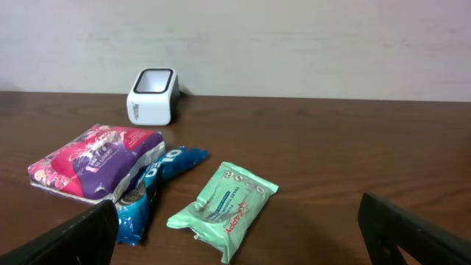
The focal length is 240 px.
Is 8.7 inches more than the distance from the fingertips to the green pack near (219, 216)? yes
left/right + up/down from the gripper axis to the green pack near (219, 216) left 0.6 inches; down 4.7 inches
